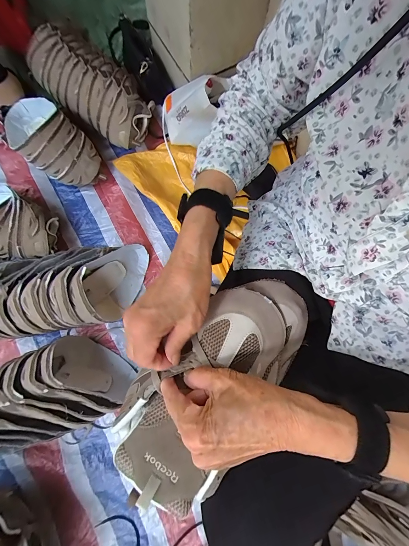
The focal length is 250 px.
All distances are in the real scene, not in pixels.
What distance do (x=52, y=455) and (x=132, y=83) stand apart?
3.706 feet

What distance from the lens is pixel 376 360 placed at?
11.52 inches

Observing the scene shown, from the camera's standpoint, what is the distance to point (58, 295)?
0.59 metres

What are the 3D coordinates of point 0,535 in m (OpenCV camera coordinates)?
(-0.417, 0.537, 0.508)

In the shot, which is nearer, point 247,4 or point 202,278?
point 202,278

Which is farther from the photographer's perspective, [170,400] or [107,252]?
[107,252]

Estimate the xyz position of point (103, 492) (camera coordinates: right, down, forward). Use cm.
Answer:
(-26.6, 57.8, 65.2)

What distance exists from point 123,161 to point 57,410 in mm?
731

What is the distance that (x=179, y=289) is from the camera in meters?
0.22

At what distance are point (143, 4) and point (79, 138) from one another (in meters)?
0.85

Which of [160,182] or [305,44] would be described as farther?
[160,182]

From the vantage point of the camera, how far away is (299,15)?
20.6 cm

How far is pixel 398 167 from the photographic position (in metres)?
0.18

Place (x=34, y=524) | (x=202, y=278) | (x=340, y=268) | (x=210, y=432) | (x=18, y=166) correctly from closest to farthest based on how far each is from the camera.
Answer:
(x=210, y=432)
(x=202, y=278)
(x=340, y=268)
(x=34, y=524)
(x=18, y=166)

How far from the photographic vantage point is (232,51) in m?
0.76

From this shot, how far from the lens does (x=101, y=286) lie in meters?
0.70

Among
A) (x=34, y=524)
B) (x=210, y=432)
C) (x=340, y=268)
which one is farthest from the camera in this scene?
(x=34, y=524)

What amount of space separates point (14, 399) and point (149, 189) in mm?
609

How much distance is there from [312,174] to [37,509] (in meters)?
1.01

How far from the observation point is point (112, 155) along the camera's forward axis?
86.8cm

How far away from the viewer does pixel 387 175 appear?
0.636 feet

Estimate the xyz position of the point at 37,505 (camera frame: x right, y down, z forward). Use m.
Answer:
(-0.444, 0.619, 0.661)

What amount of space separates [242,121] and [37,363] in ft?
2.15
